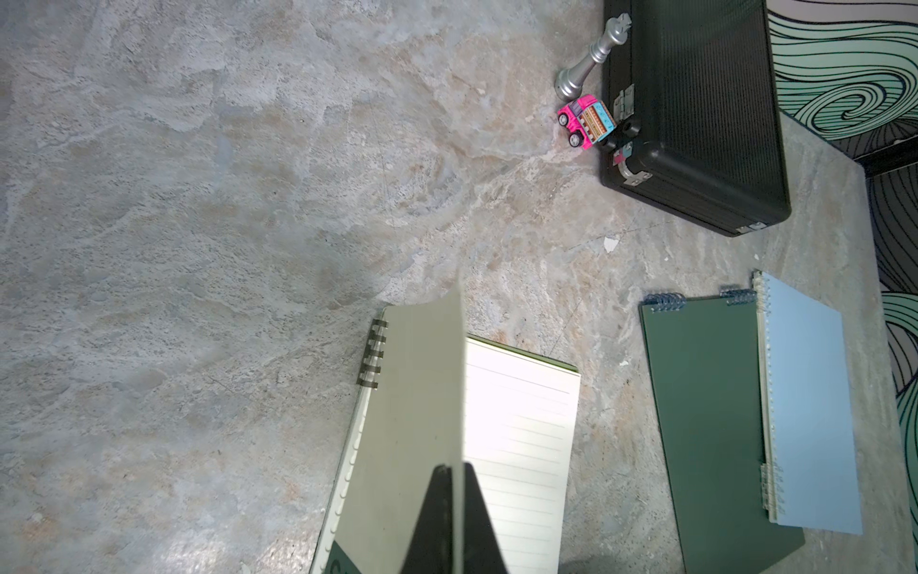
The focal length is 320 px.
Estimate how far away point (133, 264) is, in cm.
19.5
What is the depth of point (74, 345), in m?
0.180
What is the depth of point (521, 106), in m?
0.319
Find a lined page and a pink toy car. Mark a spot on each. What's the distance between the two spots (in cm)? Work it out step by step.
Lined page: pixel (521, 393), depth ≈ 26.9 cm
Pink toy car: pixel (584, 116), depth ≈ 30.9 cm
Difference across the image ≈ 24.7 cm
Depth difference = 30.9 - 26.9 = 4.0 cm
Total distance = √(difference across the image² + depth difference²) = √(24.7² + 4.0²) = 25.0 cm
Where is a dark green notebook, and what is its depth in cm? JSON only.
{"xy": [703, 339], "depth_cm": 35.2}
